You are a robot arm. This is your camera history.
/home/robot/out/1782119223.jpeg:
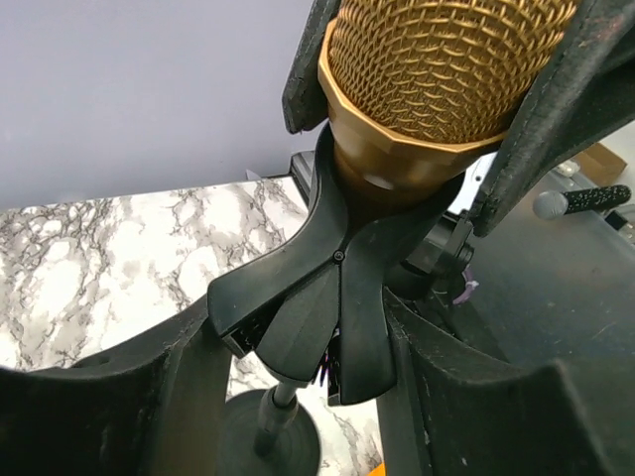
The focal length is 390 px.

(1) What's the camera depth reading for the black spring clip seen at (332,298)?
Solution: The estimated depth of the black spring clip seen at (332,298) from the camera is 10.1 cm.
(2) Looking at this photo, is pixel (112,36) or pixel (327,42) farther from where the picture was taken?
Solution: Between pixel (327,42) and pixel (112,36), the one that lies farther from the camera is pixel (112,36).
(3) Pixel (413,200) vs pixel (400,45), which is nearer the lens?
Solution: Comparing how far pixel (413,200) and pixel (400,45) are from the camera, the nearer is pixel (400,45).
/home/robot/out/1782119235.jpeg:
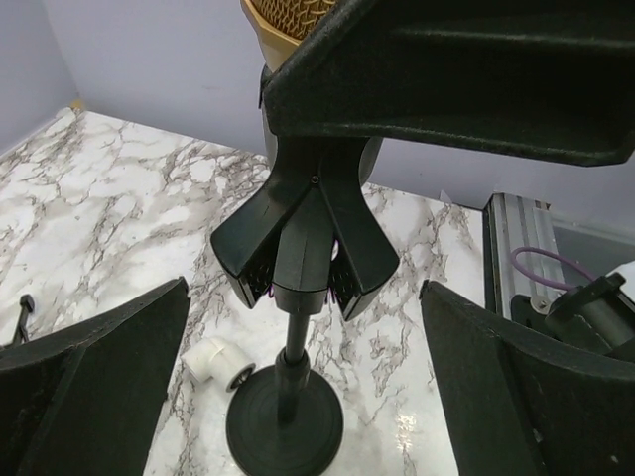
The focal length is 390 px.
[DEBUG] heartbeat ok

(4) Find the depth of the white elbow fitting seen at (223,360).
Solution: The estimated depth of the white elbow fitting seen at (223,360) from the camera is 36.7 cm.
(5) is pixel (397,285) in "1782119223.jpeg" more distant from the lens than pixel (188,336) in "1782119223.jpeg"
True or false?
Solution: True.
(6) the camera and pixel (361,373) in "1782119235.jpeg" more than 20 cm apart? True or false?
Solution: True.
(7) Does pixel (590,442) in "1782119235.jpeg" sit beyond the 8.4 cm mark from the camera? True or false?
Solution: False.
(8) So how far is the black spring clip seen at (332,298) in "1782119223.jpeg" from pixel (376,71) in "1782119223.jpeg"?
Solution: The direct distance between the black spring clip seen at (332,298) in "1782119223.jpeg" and pixel (376,71) in "1782119223.jpeg" works out to 5.5 cm.
